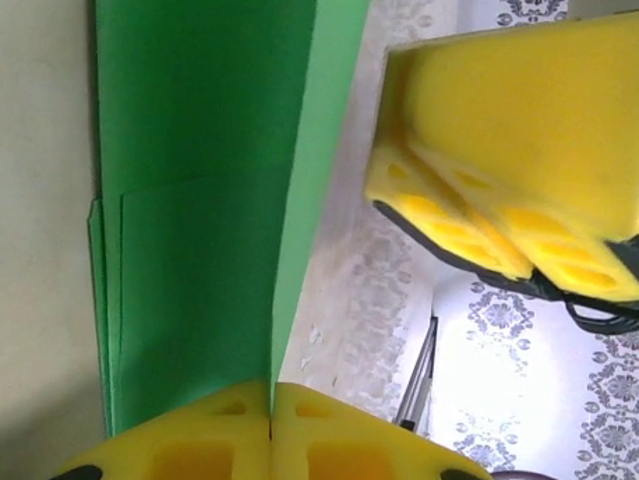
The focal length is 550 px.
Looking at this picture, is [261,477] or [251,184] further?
[251,184]

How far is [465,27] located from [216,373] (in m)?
0.594

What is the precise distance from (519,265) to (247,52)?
0.072 meters

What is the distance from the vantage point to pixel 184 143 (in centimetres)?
7.8

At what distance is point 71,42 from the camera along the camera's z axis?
66 mm

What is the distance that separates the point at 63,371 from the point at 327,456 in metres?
0.037

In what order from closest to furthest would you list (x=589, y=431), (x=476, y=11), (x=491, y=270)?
(x=491, y=270) < (x=476, y=11) < (x=589, y=431)

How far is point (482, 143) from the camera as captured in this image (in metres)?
0.081

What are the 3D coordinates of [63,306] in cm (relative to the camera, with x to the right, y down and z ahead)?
(-3.4, 0.9, 7.1)

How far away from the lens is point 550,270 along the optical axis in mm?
108

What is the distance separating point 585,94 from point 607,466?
0.696 meters

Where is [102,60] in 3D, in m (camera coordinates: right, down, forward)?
(-0.028, -0.023, 0.068)

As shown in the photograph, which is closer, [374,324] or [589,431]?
[374,324]

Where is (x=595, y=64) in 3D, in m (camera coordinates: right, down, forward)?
(0.038, -0.024, 0.078)

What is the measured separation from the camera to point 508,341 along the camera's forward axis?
66.1 centimetres

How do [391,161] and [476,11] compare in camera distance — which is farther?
[476,11]

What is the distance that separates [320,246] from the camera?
0.599 feet

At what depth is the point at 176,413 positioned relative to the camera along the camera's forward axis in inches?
3.05

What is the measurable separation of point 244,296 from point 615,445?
68.5cm

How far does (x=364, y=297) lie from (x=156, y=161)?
19.4 cm

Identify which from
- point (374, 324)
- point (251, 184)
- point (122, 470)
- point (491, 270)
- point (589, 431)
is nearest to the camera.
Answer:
point (122, 470)

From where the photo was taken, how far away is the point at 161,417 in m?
0.076

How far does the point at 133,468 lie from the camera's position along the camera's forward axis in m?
0.064
